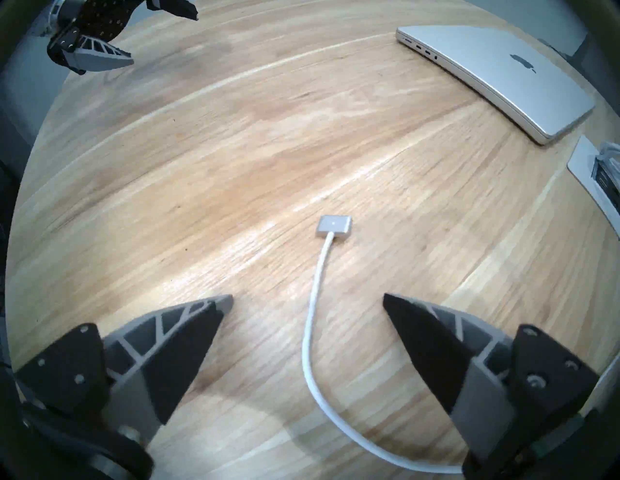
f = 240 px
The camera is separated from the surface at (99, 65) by 15cm.
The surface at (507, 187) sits 15cm from the camera.
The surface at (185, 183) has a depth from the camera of 16cm.
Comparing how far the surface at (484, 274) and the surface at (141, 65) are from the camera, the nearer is the surface at (484, 274).
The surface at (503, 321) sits 11cm from the camera.
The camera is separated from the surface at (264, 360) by 11cm.
